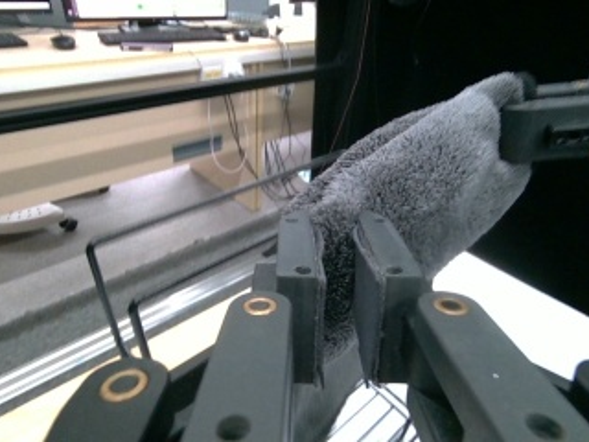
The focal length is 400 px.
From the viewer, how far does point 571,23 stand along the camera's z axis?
3.342ft

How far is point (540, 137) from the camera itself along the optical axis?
0.16 meters

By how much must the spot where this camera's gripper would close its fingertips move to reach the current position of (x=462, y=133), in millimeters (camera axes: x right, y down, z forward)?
(56, -41, 40)

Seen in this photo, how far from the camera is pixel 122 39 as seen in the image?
1.33m

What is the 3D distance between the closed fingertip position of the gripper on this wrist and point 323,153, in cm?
148.8

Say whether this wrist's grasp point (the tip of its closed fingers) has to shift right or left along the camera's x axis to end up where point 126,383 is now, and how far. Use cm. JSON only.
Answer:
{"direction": "left", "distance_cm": 3.3}

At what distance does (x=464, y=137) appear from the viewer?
15.4cm

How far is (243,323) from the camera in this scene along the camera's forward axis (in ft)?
0.21

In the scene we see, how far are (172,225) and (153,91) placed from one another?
85.2cm

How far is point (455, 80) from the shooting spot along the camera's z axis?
52.03 inches

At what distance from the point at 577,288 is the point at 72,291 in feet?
5.36

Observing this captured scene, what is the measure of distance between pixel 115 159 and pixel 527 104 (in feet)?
4.56

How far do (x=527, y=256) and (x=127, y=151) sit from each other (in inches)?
53.99

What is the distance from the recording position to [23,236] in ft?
5.30

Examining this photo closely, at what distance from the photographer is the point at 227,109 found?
61.27 inches

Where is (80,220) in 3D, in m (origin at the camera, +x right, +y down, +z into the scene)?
(-0.941, -0.004, 1.737)

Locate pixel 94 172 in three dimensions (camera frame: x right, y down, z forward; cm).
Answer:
(-66.7, -16.3, 132.4)

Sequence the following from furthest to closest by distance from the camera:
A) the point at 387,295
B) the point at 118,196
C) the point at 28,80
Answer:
1. the point at 118,196
2. the point at 28,80
3. the point at 387,295

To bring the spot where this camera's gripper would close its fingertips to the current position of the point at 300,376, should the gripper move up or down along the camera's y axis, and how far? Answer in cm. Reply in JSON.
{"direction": "down", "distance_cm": 2.4}

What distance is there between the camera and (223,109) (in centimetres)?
155.0

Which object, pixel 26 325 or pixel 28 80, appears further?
pixel 26 325

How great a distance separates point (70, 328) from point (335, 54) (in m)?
1.26

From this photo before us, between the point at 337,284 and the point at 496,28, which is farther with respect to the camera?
the point at 496,28

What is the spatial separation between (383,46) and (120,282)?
1257 mm

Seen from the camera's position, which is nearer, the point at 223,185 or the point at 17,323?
the point at 17,323

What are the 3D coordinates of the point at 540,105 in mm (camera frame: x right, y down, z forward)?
(98, -46, 159)

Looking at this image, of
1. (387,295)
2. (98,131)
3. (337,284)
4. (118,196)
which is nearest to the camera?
(387,295)
